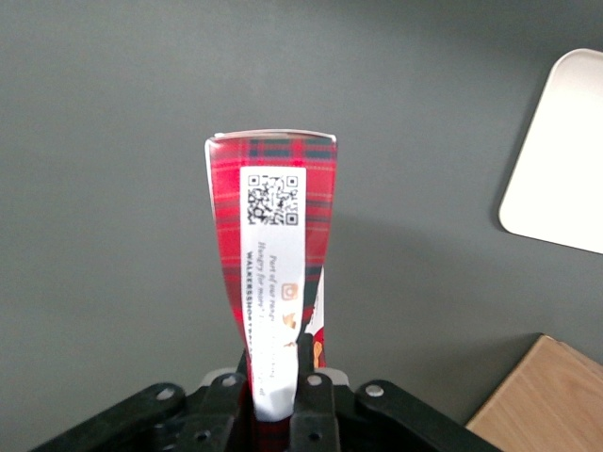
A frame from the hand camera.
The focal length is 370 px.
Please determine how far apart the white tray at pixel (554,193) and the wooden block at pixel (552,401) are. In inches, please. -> ~12.0 inches
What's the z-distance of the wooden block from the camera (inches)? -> ~20.8 inches
